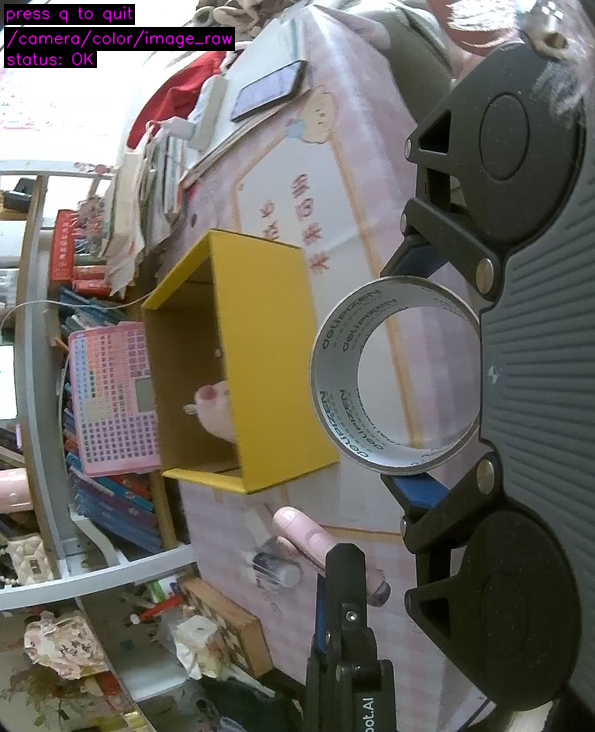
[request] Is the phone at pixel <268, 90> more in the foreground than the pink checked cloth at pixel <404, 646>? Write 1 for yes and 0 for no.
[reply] 0
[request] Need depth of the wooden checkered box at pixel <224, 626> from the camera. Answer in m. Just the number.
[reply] 0.512
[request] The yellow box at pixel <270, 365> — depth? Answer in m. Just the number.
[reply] 0.308
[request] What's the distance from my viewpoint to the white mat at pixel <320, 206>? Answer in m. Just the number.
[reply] 0.346
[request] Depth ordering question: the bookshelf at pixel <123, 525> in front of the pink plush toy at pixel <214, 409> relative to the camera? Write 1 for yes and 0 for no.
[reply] 0
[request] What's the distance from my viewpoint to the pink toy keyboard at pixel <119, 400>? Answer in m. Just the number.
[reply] 0.645
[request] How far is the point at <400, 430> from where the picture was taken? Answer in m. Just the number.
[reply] 0.296
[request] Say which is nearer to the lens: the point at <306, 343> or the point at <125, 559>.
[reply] point at <306, 343>
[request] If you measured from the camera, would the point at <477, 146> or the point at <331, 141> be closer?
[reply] point at <477, 146>
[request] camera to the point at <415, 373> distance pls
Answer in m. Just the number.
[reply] 0.283
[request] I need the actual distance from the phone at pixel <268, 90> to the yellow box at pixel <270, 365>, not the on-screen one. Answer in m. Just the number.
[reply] 0.416
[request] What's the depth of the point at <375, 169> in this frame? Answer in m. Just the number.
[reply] 0.290
